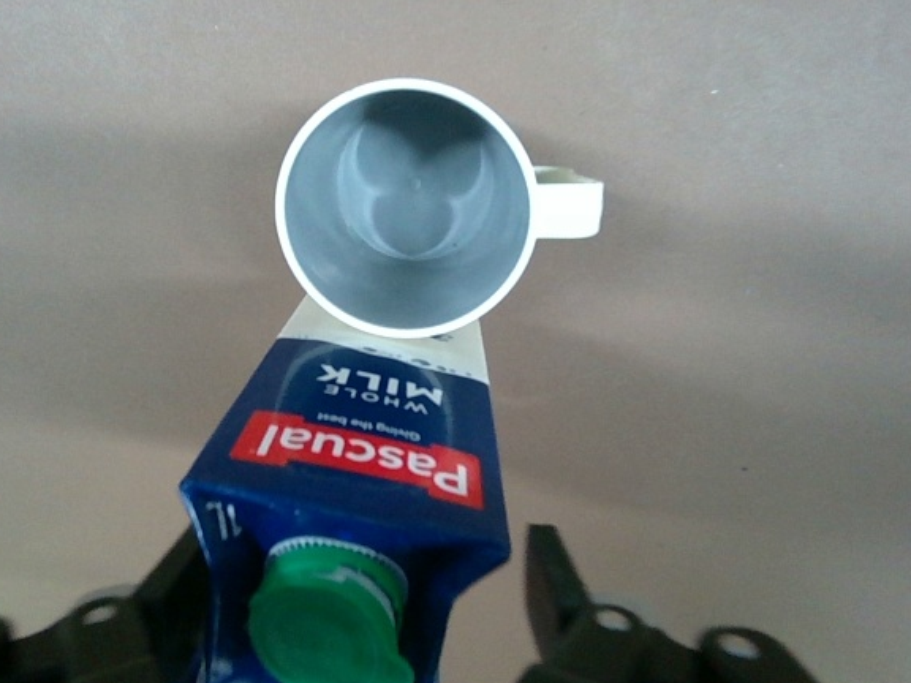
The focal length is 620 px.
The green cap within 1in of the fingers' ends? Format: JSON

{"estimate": false}

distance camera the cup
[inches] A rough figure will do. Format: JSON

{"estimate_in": 11}

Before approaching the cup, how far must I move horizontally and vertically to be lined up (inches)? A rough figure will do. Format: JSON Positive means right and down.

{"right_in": 0, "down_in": -4}

